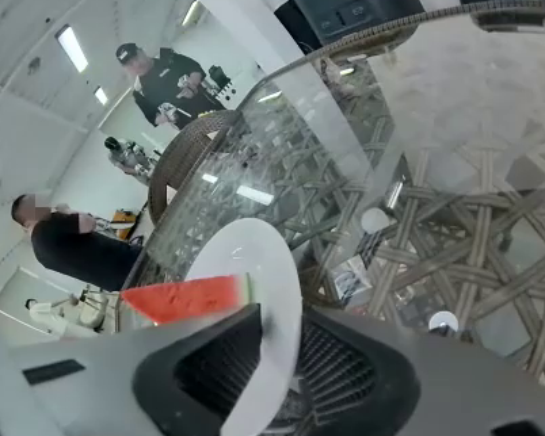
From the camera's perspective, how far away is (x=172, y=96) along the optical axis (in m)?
1.249

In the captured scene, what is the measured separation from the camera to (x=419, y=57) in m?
0.148

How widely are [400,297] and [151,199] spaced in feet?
2.767

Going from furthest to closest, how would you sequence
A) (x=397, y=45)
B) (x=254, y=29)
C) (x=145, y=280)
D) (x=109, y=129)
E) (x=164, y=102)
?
(x=109, y=129)
(x=164, y=102)
(x=254, y=29)
(x=145, y=280)
(x=397, y=45)

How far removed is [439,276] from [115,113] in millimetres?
5283

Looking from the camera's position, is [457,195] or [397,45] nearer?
[457,195]

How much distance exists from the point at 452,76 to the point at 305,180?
162 millimetres

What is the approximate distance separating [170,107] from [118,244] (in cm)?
104.2

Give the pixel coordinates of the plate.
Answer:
(250, 270)

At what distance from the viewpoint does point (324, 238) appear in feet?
0.461

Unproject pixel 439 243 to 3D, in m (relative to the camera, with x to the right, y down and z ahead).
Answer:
(0.086, 0.015, 0.089)

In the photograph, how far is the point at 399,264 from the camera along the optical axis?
0.324 ft

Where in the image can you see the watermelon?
(182,299)

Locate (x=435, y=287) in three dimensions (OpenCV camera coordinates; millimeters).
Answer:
(79, 35, 82)

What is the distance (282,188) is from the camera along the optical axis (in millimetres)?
196

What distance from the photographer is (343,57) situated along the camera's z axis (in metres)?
0.241

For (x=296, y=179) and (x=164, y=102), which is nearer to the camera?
(x=296, y=179)

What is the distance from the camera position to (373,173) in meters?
0.136

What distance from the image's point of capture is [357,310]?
0.104 meters
